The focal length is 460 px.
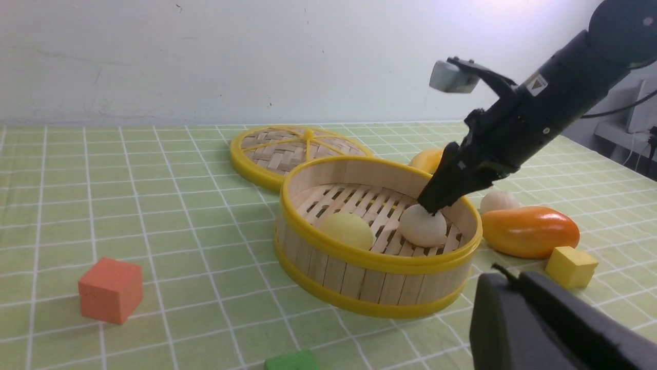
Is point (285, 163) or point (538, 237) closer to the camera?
point (538, 237)

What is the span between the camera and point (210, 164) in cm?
65.1

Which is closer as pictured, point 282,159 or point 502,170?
point 502,170

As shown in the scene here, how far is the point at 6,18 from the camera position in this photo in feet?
1.96

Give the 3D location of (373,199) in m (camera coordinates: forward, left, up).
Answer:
(0.585, -0.054, -0.011)

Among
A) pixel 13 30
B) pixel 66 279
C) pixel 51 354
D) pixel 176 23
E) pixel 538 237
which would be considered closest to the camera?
pixel 51 354

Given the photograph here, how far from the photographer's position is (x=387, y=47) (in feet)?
2.88

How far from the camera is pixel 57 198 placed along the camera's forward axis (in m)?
0.51

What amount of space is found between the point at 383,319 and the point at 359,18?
1.898 ft

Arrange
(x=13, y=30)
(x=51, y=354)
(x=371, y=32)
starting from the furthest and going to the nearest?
(x=371, y=32) > (x=13, y=30) > (x=51, y=354)

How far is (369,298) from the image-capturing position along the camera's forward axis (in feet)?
1.39

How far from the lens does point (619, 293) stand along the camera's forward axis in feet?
1.77

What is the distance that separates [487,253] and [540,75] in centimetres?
24.1

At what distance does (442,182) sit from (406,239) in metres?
0.08

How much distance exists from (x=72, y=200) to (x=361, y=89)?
1.821ft

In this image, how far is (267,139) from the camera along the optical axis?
0.70 metres

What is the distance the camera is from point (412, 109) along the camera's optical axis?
0.98 metres

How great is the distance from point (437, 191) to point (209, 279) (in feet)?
0.79

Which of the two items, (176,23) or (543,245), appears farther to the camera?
(176,23)

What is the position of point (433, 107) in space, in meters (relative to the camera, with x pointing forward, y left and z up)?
(1.006, -0.222, 0.181)

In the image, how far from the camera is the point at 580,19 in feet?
3.52

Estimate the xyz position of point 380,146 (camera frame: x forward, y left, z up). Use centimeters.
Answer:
(83.2, -8.8, 8.0)

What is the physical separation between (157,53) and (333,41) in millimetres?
298
